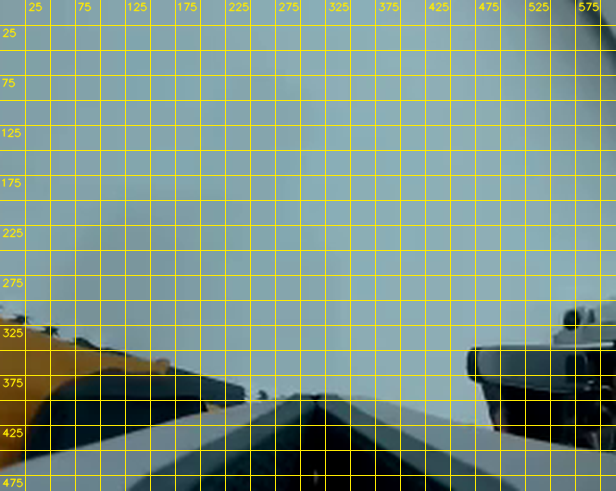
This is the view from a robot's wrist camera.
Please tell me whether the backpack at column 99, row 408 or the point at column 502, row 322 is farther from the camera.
point at column 502, row 322
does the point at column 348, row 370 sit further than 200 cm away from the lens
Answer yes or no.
No.
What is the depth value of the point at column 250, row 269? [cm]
87.4
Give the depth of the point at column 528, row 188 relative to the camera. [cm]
130.7
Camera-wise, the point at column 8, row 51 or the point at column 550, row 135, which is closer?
point at column 8, row 51
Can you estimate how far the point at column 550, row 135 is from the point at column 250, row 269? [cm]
137.2
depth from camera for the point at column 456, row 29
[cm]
107.3
